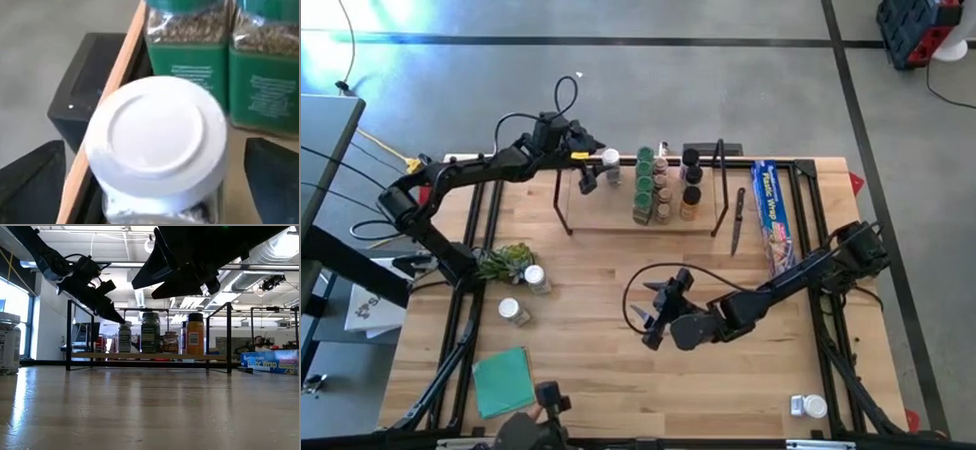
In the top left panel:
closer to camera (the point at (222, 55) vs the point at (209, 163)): the point at (209, 163)
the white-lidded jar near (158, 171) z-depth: 0.100 metres
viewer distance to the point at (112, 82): 0.308 metres
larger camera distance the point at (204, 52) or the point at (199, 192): the point at (204, 52)
